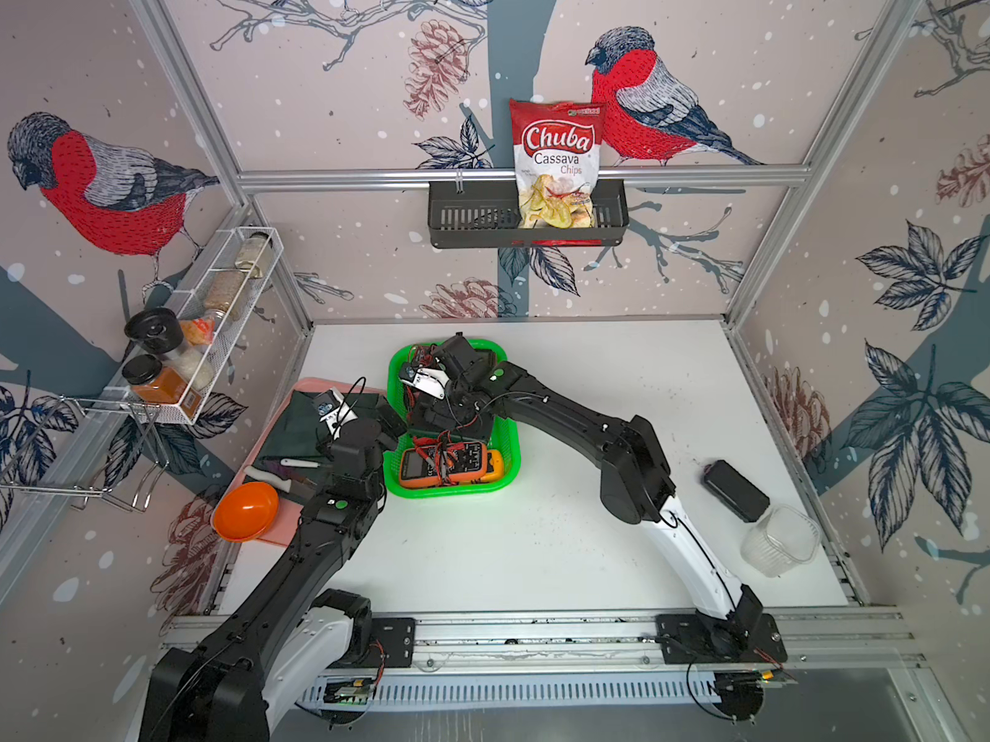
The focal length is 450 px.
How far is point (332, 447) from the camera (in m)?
0.73
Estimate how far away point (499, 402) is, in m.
0.69
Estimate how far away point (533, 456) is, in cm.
97.8
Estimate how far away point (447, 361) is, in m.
0.75
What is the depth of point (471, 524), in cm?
88.6
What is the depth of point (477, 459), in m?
0.86
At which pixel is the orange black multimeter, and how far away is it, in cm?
(448, 462), 86.4 cm
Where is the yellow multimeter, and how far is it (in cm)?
(494, 472), 89.6 cm
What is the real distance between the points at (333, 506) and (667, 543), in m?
0.46
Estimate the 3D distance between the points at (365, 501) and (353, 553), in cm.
6.8
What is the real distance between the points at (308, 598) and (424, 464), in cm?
38.5
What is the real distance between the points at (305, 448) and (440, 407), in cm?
35.4
